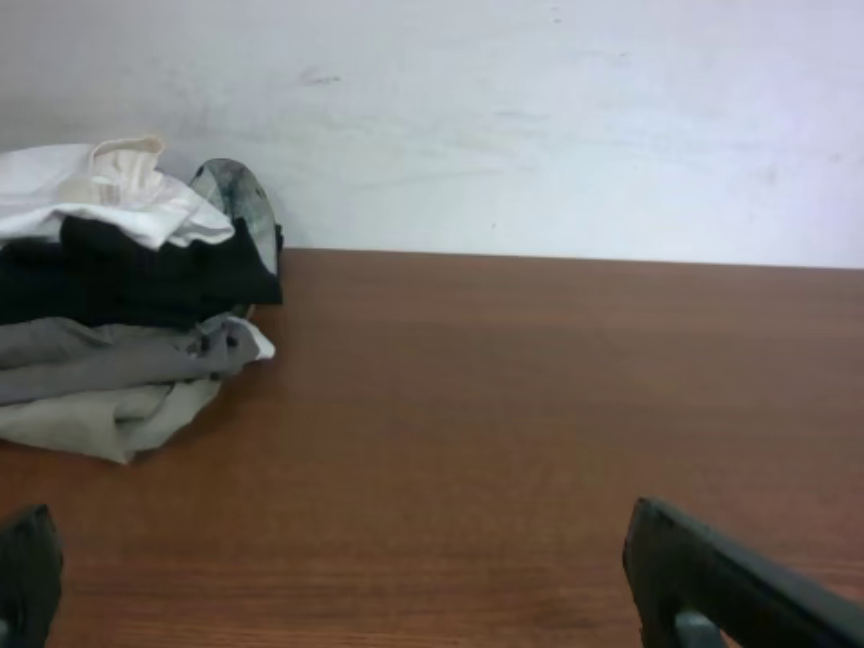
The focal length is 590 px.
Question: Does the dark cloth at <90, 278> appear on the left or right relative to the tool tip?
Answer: Hmm, left.

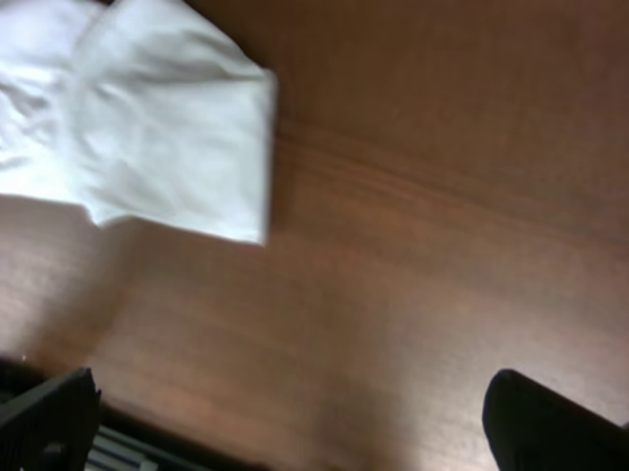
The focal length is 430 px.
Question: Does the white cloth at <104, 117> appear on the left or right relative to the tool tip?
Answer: Hmm, left.

